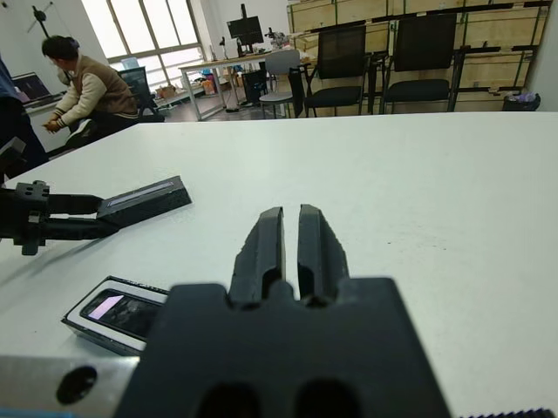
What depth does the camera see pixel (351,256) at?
23.5 centimetres

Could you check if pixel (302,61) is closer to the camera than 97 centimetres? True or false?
false

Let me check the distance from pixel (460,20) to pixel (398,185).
239.9 centimetres

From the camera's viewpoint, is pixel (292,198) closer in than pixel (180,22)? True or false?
true

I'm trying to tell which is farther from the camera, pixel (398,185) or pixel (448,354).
pixel (398,185)

